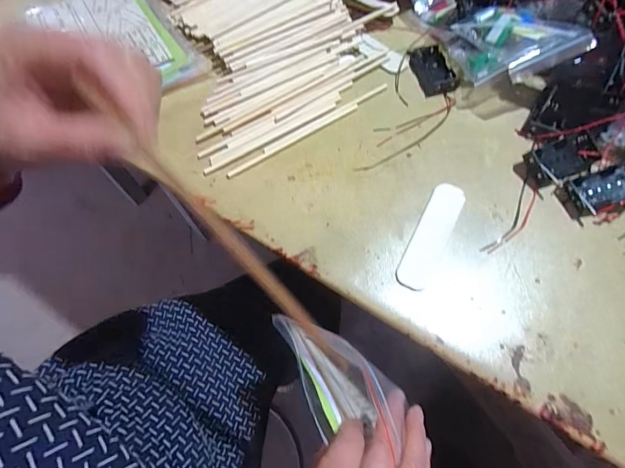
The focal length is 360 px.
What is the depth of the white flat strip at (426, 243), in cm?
30.7
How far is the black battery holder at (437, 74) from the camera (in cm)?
38.6
